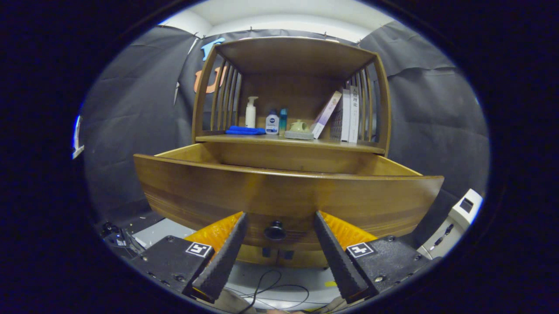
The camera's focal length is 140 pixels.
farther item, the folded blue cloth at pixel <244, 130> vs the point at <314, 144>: The folded blue cloth at pixel <244, 130>
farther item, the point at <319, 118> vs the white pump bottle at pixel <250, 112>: The white pump bottle at pixel <250, 112>
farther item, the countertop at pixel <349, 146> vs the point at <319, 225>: The countertop at pixel <349, 146>
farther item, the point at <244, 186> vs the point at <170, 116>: The point at <170, 116>
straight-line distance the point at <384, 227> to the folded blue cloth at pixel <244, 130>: 56.5 cm
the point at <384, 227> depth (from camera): 15.1 cm
